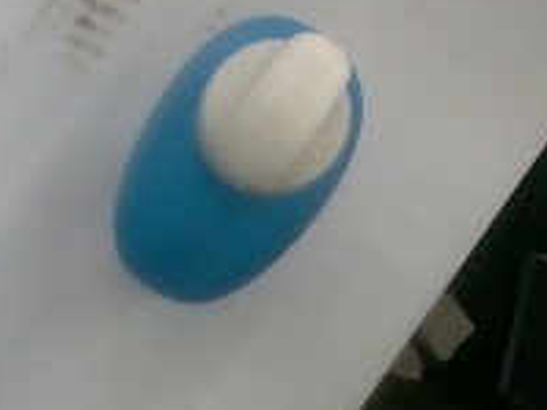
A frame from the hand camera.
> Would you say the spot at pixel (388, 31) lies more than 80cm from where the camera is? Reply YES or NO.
NO.
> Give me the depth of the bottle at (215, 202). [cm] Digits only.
14.6
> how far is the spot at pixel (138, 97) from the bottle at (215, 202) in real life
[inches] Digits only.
7.3
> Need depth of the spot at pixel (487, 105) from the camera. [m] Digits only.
0.355
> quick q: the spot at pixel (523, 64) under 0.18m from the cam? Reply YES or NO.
NO.
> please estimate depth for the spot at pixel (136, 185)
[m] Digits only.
0.158
